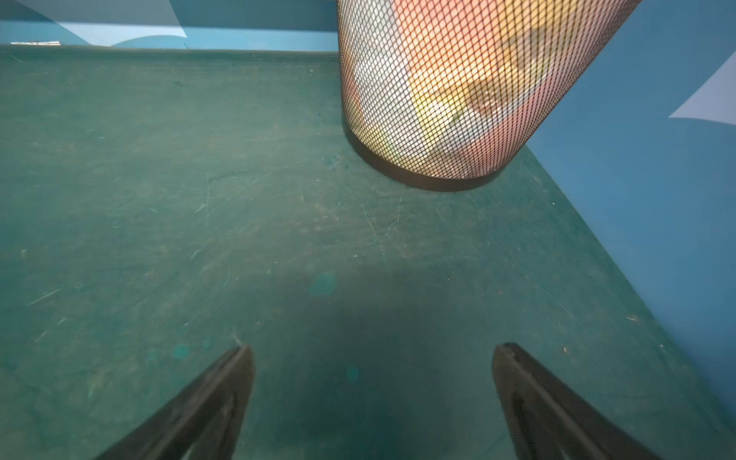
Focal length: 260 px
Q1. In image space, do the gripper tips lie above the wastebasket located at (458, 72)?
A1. No.

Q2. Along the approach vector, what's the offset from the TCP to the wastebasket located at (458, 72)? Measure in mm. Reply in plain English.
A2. That'd be 119 mm.

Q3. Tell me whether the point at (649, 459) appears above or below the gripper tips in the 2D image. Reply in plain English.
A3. In the 2D image, the point at (649, 459) is below the gripper tips.

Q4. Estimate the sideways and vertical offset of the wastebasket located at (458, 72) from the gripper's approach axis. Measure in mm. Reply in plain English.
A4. Go 55 mm right and 93 mm up.

